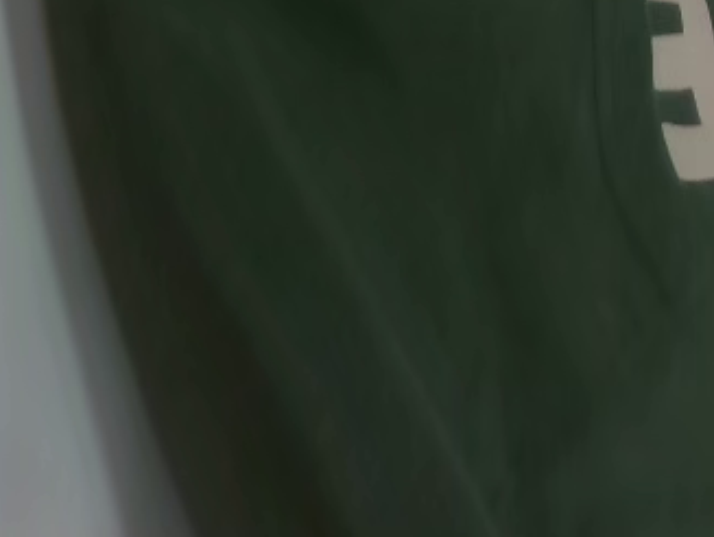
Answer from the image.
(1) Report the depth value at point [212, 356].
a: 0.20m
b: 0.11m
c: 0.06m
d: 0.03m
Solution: a: 0.20m
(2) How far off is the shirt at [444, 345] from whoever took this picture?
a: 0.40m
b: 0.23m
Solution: b: 0.23m
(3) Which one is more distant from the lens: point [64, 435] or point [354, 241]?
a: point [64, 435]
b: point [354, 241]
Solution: b: point [354, 241]
